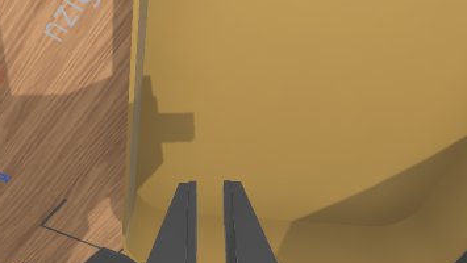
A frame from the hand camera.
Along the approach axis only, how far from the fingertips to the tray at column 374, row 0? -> 106 millimetres
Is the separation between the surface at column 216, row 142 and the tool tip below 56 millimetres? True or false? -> False
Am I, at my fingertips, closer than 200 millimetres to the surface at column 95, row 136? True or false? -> True
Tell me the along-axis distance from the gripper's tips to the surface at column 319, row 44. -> 106 millimetres
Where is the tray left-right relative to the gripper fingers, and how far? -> 80 millimetres right
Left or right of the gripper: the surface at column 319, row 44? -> Right
